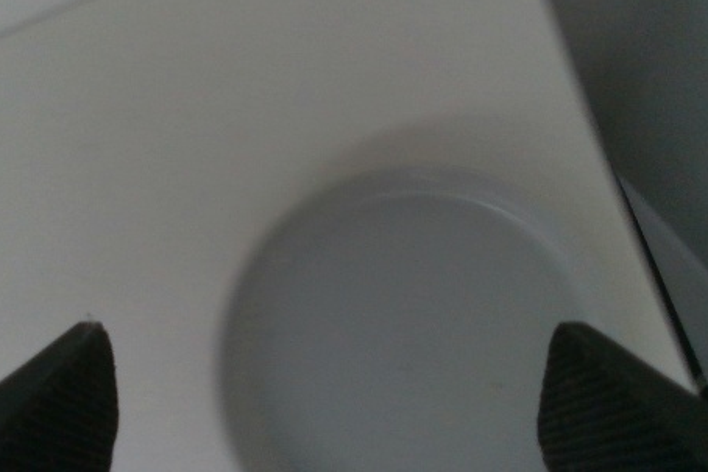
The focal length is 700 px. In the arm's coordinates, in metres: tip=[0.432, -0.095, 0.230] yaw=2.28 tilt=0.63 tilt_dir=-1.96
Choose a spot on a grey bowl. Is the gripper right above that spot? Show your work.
Grey bowl: at (406, 326)
Going straight down, the gripper lands at: (456, 349)
Gap right in the image ≈ -0.023 m
Gap up in the image ≈ 0.010 m
Image right, in the arm's axes = (cos(yaw), sin(yaw)) = (cos(2.28), sin(2.28)) = (-0.651, 0.759)
Image up, in the arm's axes = (-sin(yaw), cos(yaw)) = (-0.759, -0.651)
Move = gap right · image right + gap up · image up = -0.023 · (-0.651, 0.759) + 0.010 · (-0.759, -0.651) = (0.007, -0.024) m
Goal = tip + move = (0.432, -0.095) + (0.007, -0.024) = (0.439, -0.119) m
Distance to move = √(0.007² + (-0.024)²) = 0.025 m
Lined up (within 0.02 m)? 0.025 ≥ 0.02, so no
